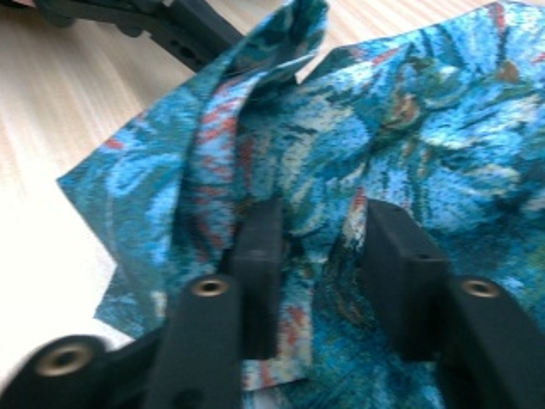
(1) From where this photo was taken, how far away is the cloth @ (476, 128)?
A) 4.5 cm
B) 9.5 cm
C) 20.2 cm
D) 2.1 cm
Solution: B
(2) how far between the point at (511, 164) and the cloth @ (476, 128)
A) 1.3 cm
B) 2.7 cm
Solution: A
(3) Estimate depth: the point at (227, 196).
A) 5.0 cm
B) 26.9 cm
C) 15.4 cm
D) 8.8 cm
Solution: D
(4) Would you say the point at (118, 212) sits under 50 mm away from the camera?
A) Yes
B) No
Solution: B
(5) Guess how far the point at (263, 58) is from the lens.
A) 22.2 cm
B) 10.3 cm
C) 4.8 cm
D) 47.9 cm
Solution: B
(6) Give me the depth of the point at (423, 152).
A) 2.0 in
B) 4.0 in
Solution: B
